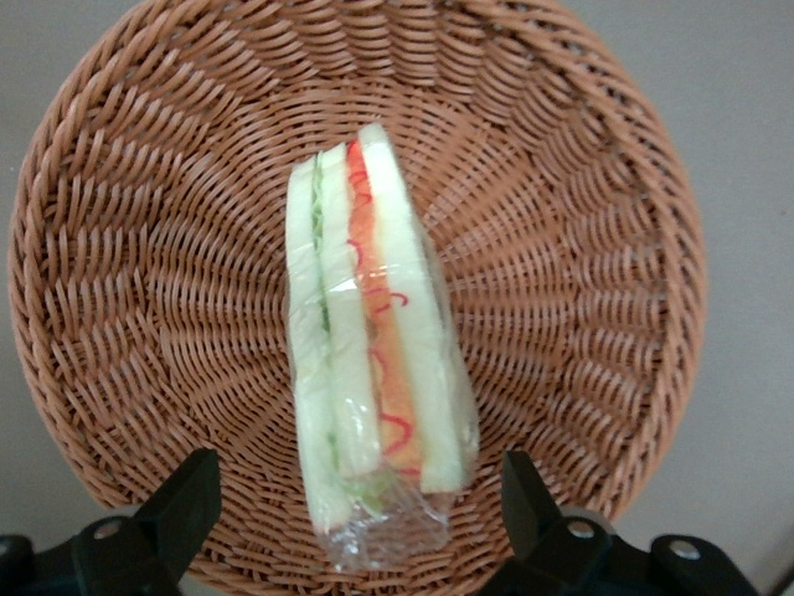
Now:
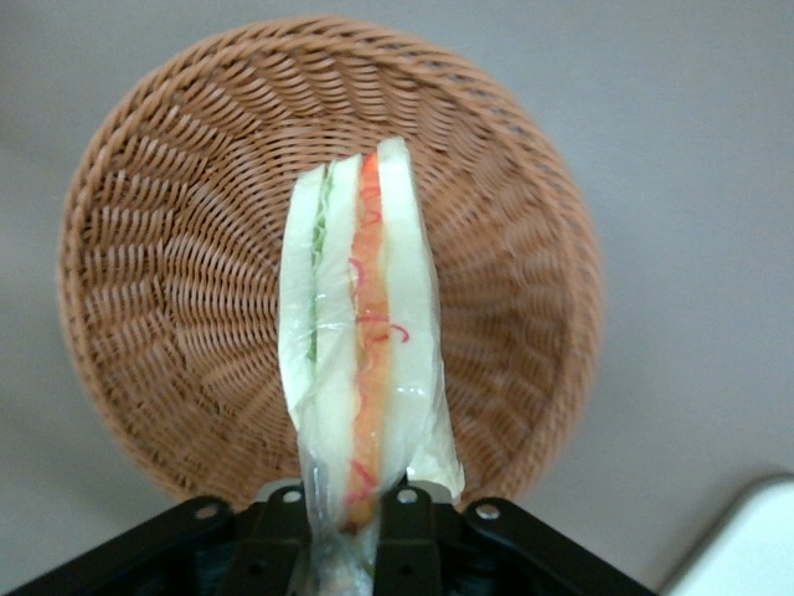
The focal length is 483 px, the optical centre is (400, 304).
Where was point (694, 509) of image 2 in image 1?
[766, 555]
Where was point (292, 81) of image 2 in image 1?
[324, 27]
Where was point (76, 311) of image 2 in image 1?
[31, 308]
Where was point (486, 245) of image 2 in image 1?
[544, 242]
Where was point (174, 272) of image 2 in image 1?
[160, 264]
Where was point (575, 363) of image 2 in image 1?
[666, 384]
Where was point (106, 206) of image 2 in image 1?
[77, 176]
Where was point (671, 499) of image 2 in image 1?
[741, 543]
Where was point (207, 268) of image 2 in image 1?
[203, 261]
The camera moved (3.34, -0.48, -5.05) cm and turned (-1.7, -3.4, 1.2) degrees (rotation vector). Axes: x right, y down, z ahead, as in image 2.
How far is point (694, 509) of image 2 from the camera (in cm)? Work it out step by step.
Same point in image 1: (766, 555)
Lens distortion: small
Corrected for the turn = (766, 555) rotated by (1.7, 3.4, -1.2) degrees = (813, 541)
Shift in x = 813 - 694 = 119 px
Pixels from centre = 813 - 400 = 413 px
Depth = (focal length * move right - pixels from centre * move ahead) / shift = (483 * 3.34 - 413 * (-5.05)) / 119 = (1613.22 - (-2085.65)) / 119 = 3698.87 / 119 = 31.1 cm
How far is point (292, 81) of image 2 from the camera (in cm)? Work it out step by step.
Same point in image 1: (324, 27)
Lens distortion: small
Corrected for the turn = (324, 27) rotated by (1.7, 3.4, -1.2) degrees = (346, 11)
Shift in y = 11 - 81 = -70 px
Pixels from centre = 11 - 304 = -293 px
Depth = (focal length * move down - pixels from centre * move ahead) / shift = (483 * (-0.48) - (-293) * (-5.05)) / (-70) = (-231.84 - 1479.65) / (-70) = -1711.49 / (-70) = 24.4 cm
